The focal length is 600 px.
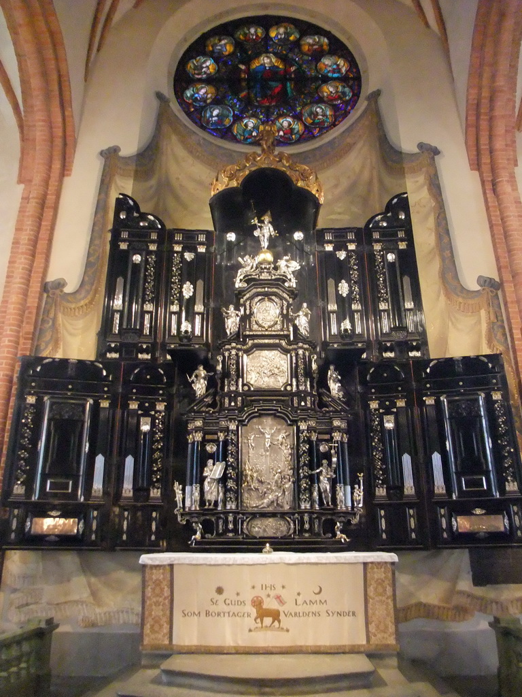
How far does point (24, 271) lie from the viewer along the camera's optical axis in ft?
30.8

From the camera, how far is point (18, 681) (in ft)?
21.2

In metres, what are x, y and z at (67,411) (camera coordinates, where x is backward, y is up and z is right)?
(-8.29, -0.88, -2.69)

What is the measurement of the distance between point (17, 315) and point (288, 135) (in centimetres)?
689

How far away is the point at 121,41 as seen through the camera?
12164mm

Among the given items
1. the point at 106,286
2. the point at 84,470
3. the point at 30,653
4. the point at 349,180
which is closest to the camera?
the point at 30,653

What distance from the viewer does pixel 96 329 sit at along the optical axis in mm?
9555

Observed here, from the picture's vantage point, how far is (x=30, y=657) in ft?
22.3

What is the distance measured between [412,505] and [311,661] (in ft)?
9.55

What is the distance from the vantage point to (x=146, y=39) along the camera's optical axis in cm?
1220

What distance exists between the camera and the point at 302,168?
9.99m

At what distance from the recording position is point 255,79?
1307 cm

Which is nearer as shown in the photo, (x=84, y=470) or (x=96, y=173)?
(x=84, y=470)

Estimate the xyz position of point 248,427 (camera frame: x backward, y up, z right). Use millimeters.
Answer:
(-8797, -1160, -186)

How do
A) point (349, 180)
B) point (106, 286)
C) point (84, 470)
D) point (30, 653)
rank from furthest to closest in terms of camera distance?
point (349, 180) → point (106, 286) → point (84, 470) → point (30, 653)

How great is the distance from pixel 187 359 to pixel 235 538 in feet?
9.14

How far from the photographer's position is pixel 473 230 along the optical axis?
9828mm

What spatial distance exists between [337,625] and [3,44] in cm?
1031

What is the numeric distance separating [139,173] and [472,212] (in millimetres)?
5948

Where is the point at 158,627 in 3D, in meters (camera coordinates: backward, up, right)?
(-6.18, -2.90, -1.06)

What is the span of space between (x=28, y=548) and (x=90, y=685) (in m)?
1.82

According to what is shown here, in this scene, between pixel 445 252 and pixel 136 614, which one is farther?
pixel 445 252
